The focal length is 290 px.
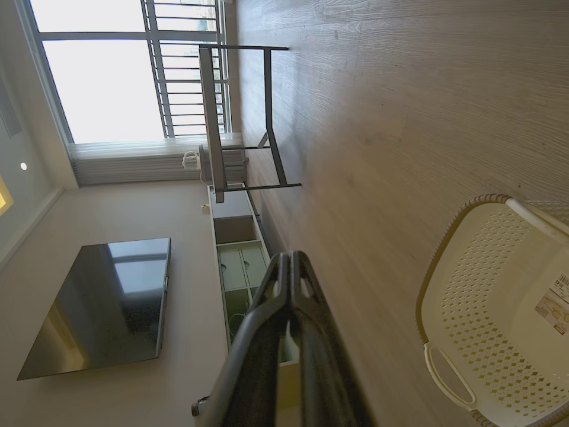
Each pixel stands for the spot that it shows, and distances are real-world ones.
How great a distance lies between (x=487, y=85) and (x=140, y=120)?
3.695 m

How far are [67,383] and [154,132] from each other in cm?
279.2

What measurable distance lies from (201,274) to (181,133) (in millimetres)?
2088

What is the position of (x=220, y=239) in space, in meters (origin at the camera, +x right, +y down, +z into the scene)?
(-0.508, 0.206, 2.346)

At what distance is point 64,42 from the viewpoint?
290.9cm

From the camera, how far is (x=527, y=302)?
1.465 ft

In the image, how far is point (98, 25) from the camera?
2.932 metres

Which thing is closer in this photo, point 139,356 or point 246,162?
point 139,356

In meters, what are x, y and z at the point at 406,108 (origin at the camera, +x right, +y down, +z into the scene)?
(0.300, -0.257, 0.715)

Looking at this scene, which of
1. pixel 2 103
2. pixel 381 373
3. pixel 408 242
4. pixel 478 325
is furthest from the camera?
pixel 2 103

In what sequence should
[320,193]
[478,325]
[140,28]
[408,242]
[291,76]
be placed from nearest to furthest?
[478,325] → [408,242] → [320,193] → [291,76] → [140,28]

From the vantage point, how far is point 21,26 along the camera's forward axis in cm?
256.0

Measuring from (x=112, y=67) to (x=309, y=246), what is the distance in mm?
3076

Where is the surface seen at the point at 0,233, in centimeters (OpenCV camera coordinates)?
(-242.6, 17.5, 245.2)

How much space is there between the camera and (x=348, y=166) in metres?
1.045

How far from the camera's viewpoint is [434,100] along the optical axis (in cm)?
62.2

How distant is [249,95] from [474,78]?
8.788 feet

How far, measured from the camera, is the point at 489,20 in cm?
47.8

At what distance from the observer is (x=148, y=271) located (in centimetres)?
216.7

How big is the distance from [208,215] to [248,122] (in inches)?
42.61

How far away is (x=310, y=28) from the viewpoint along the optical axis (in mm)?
1276

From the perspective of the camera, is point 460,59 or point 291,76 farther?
point 291,76

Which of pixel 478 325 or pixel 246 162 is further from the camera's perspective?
pixel 246 162
